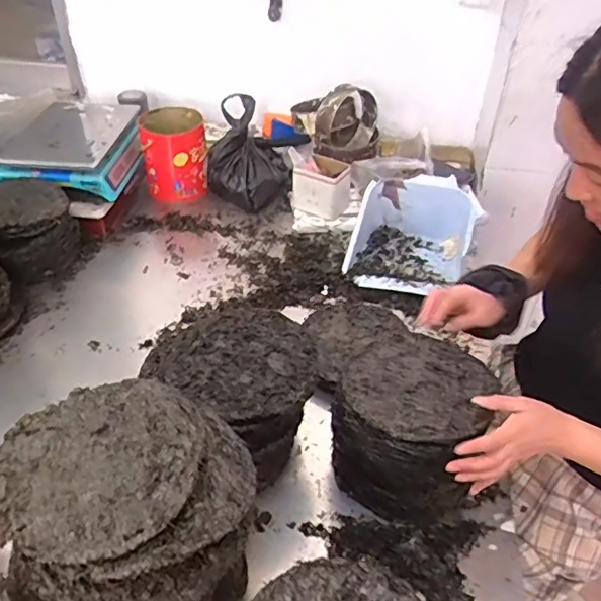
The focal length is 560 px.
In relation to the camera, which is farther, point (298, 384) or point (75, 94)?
point (75, 94)

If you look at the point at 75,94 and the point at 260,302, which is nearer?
the point at 260,302

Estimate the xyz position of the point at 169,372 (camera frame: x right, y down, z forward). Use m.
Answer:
(-0.173, 0.096, 0.742)

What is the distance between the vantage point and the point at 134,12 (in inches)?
63.12

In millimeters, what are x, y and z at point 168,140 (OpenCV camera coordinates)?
(-321, -389, 1364)

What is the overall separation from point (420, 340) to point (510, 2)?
1.01 meters

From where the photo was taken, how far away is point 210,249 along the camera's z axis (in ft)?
4.28

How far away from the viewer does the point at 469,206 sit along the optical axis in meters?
1.28

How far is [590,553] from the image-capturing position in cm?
84.8

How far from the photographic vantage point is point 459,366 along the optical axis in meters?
0.78

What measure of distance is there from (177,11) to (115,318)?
98.7 centimetres

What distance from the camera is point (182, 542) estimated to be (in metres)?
0.48

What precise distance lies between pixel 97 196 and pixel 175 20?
67.9cm

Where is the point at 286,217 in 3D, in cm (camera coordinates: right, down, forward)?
(-3.4, -20.8, 140.2)

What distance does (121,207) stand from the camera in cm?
141.9

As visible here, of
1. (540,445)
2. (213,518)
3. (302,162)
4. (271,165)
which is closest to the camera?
(213,518)

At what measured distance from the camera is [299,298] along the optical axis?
3.821 feet

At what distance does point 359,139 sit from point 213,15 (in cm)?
55.0

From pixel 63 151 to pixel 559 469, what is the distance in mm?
1407

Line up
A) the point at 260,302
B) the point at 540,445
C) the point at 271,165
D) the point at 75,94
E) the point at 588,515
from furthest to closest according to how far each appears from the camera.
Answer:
1. the point at 75,94
2. the point at 271,165
3. the point at 260,302
4. the point at 588,515
5. the point at 540,445

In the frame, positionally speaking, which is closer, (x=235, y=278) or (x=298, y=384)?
(x=298, y=384)

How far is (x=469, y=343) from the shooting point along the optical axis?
105.9cm

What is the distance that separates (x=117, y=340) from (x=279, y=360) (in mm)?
448
